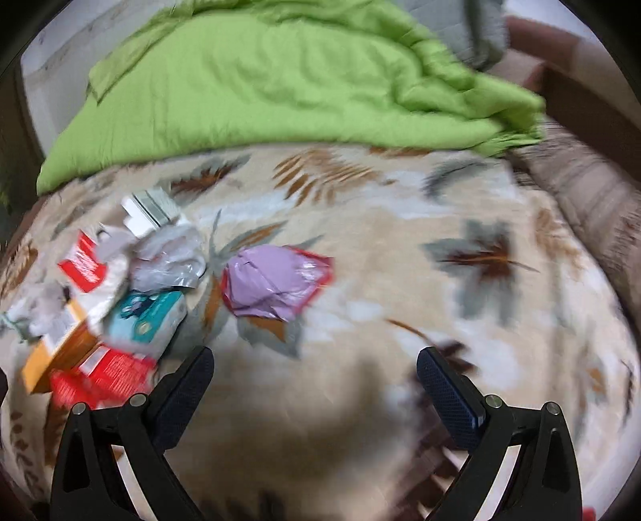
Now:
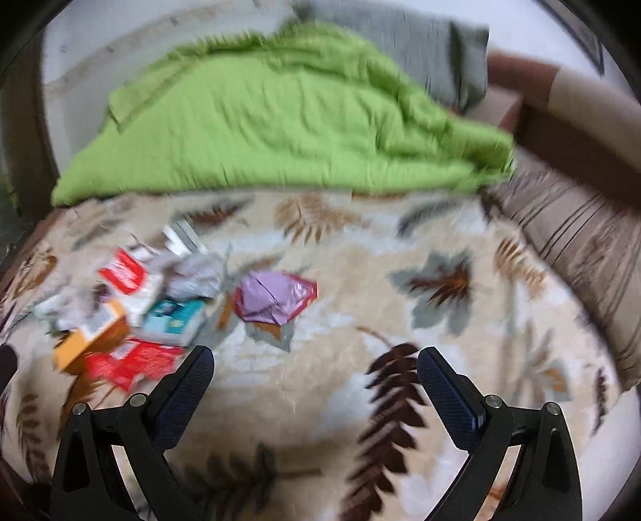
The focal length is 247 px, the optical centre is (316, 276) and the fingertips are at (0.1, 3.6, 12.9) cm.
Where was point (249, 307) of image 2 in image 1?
[239, 298]
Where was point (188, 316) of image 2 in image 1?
[159, 316]
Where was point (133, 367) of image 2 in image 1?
[103, 383]
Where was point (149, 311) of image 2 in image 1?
[113, 311]
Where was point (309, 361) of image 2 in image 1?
[325, 372]
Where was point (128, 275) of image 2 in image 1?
[89, 265]
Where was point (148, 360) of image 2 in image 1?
[119, 373]
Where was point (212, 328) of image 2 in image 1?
[196, 325]
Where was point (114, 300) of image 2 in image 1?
[74, 300]
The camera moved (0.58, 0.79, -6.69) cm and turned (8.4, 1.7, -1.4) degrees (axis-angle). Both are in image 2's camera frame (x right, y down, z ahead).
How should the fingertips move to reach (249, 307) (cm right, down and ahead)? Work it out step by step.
Same point in image 1: (239, 298)
Lens distortion: small
With the camera's turn undone = (239, 298) rotated by (-8.4, -1.7, 1.4) degrees = (228, 334)
Disparity in y = 334 - 307 = 27 px
Pixels from centre = 334 - 276 = 58 px
Depth = (focal length · move down - pixels from centre · move ahead) / disparity = (247 · 0.79 - 58 · (-6.69)) / 27 = (195.13 - (-388.02)) / 27 = 583.15 / 27 = 21.6 cm
Right of the camera ≈ -6.1 cm
Down from the camera ≈ 2.8 cm
Offset = (right, down, depth) - fingertips = (-6.1, 2.8, 21.6) - (0.1, 3.6, 12.9) = (-6.2, -0.8, 8.7) cm
If I closed now, would that point be between the fingertips? no
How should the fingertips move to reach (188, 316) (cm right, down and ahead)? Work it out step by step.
Same point in image 1: (159, 316)
Lens distortion: too large to triangulate
Estimated depth ≈ 20.6 cm
Right of the camera ≈ -11.9 cm
Down from the camera ≈ 3.7 cm
Offset = (right, down, depth) - fingertips = (-11.9, 3.7, 20.6) - (0.1, 3.6, 12.9) = (-12.0, 0.1, 7.7) cm
If I closed now, would that point be between the fingertips? no
